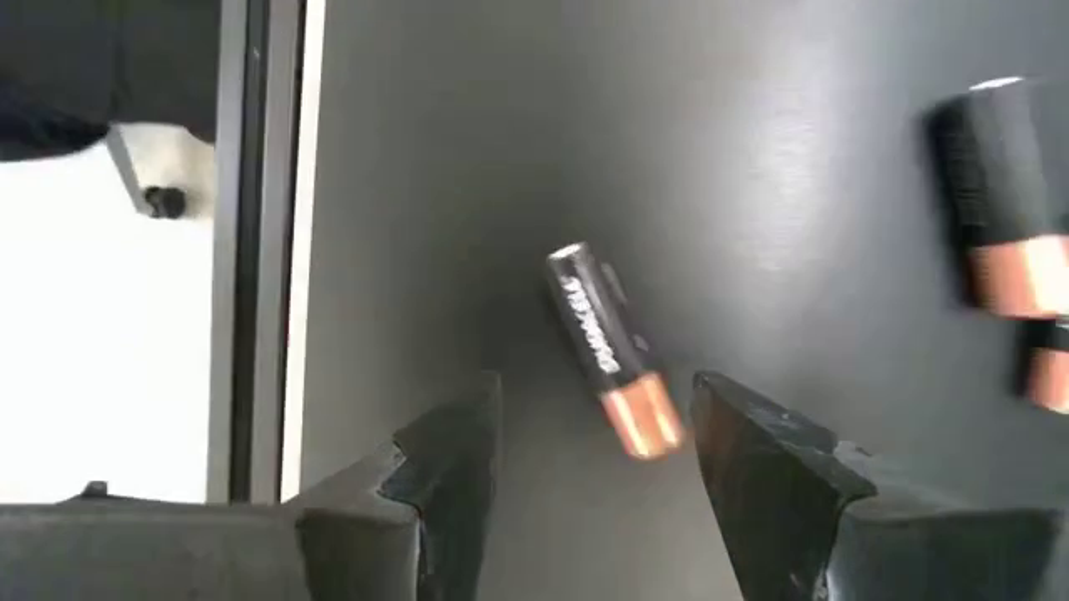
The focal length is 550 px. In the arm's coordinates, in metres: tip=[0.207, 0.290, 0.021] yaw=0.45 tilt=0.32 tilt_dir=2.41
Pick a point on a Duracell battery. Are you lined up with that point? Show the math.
Duracell battery: at (613, 349)
Spot straight below the gripper: (598, 369)
Error right in the image ~ 0.004 m
Error up in the image ~ 0.005 m
Image right, in the arm's axes = (cos(yaw), sin(yaw)) = (cos(0.45), sin(0.45)) = (0.900, 0.435)
Image up, in the arm's axes = (-sin(yaw), cos(yaw)) = (-0.435, 0.900)
Move = error right * image right + error up * image up = 0.004 * (0.900, 0.435) + 0.005 * (-0.435, 0.900) = (0.001, 0.006) m
Target = tip + move = (0.207, 0.290) + (0.001, 0.006) = (0.208, 0.296) m
Length of the move = sqrt(0.001**2 + 0.006**2) = 0.006 m
Lined up (within 0.02 m)? 0.006 < 0.02, so yes
